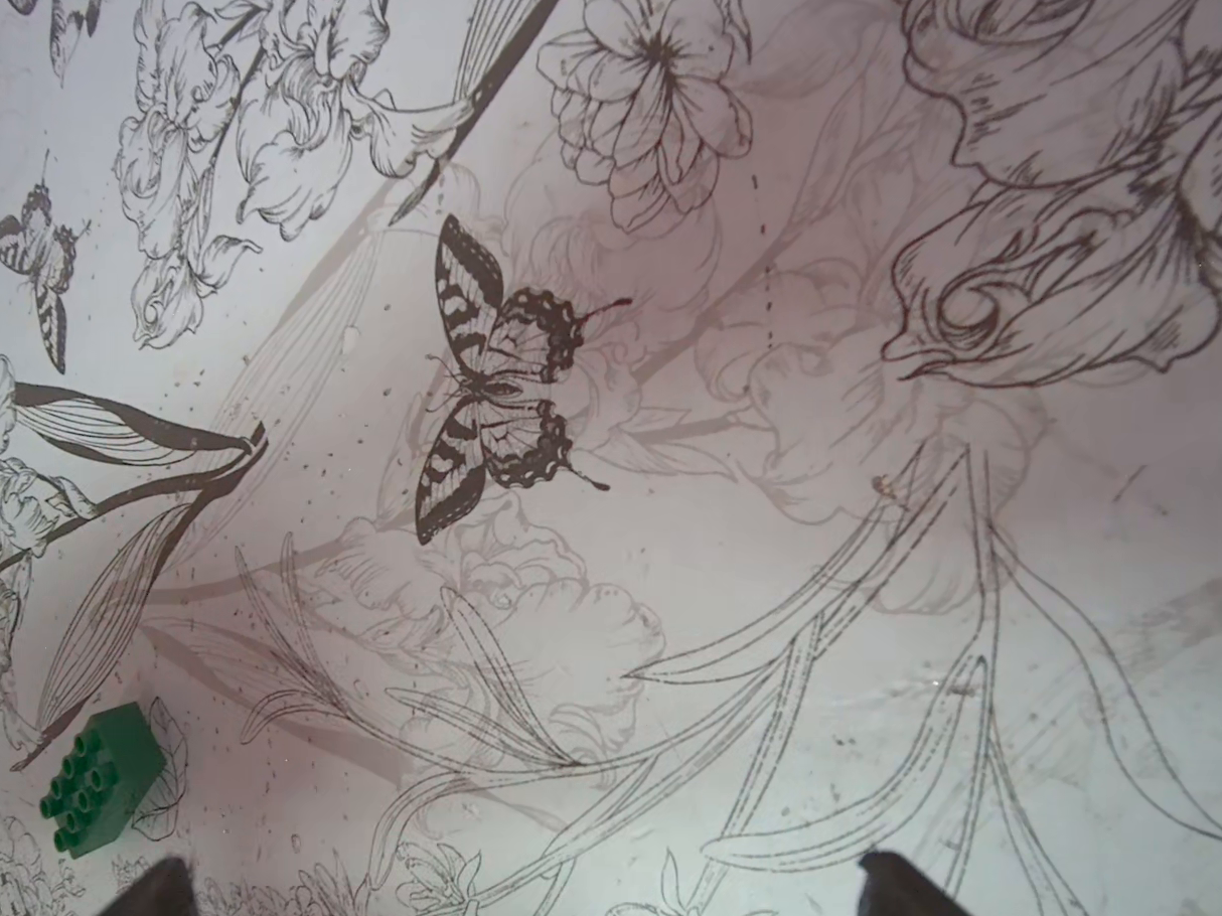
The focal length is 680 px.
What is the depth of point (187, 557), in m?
0.28
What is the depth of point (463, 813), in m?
0.21
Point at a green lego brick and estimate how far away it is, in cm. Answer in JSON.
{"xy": [115, 760], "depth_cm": 28.5}
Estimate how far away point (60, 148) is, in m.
0.31
